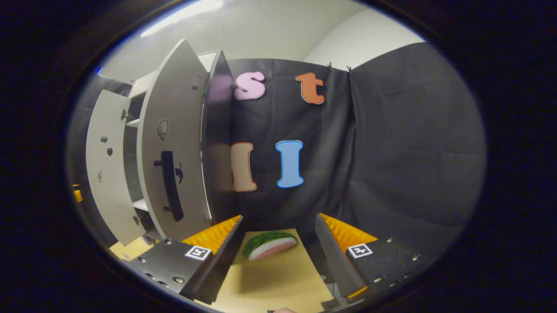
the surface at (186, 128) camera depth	31.8 cm
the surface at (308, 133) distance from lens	85.5 cm
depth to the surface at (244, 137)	78.0 cm
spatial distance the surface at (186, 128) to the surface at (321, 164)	79.0 cm
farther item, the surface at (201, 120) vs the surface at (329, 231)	The surface at (201, 120)
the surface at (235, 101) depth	74.7 cm
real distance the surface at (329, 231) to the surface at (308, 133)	80.6 cm
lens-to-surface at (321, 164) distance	88.3 cm
